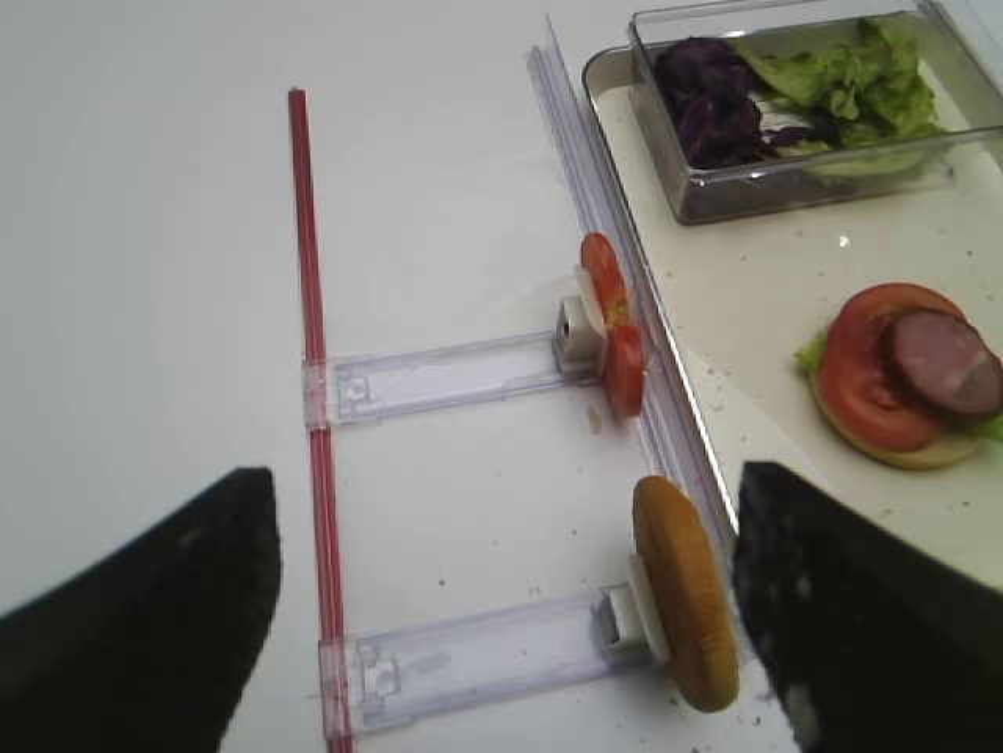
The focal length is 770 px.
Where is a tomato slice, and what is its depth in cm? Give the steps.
Position in the image: (624, 352)
Endpoints: (623, 325), (623, 419)
Apparent size = 419 - 325 = 94 px
True size ≈ 4.4 cm
Depth = focal length · true size / apparent size = 770 · 4.4 / 94 = 36.0 cm
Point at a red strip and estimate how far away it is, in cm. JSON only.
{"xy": [322, 461], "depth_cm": 38.2}
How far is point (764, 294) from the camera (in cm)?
43.0
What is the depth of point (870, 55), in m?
0.492
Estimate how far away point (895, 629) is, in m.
0.079
